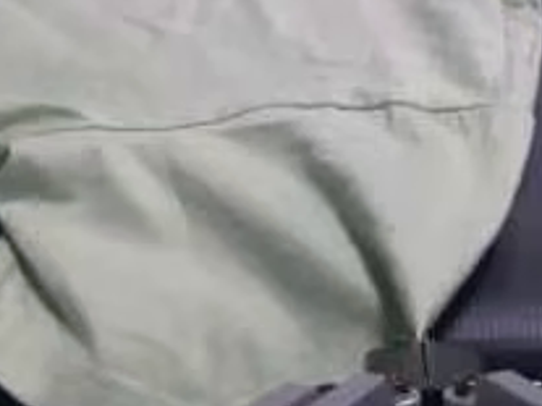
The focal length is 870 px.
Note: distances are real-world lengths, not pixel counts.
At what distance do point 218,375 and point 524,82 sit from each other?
16.3cm

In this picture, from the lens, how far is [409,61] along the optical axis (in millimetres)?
337

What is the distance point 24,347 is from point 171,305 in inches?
1.72

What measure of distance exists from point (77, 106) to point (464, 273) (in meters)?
0.160

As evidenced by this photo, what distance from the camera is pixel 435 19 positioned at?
13.84 inches

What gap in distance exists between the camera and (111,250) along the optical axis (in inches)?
11.24

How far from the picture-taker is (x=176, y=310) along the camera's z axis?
273 mm

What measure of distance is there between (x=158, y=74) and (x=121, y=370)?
13.2cm

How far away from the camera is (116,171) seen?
0.299 metres

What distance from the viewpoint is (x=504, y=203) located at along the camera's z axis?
0.282 m

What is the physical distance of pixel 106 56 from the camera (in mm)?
361

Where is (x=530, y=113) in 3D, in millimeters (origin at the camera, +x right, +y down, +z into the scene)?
(98, -33, 314)

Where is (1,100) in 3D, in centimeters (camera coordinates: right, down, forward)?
(-10.0, -3.9, 33.9)

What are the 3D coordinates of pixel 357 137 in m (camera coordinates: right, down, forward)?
(0.031, -0.023, 0.300)

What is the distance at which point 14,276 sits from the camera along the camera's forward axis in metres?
0.283

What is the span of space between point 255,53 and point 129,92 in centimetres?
5.2

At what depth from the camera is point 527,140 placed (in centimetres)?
30.5
